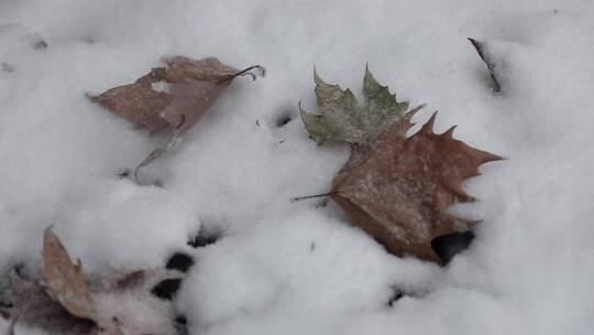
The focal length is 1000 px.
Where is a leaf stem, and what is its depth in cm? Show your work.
Pixel: (246, 73)
Endpoints: (217, 82), (265, 68)
Size in pixels = √((265 - 217)² + (82 - 68)²) = 50 px
Physical size ≈ 4.3 cm
Depth = focal length · physical size / size in pixels = 1000 · 4.3 / 50 = 86.0 cm
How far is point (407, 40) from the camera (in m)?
0.871
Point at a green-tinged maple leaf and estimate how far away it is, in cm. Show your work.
Pixel: (351, 112)
Endpoints: (301, 118), (407, 105)
Size in pixels = √((407 - 301)² + (118 - 105)²) = 107 px
Physical size ≈ 8.7 cm
Depth = focal length · physical size / size in pixels = 1000 · 8.7 / 107 = 81.3 cm
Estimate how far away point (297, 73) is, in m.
0.862
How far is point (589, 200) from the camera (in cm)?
76.4
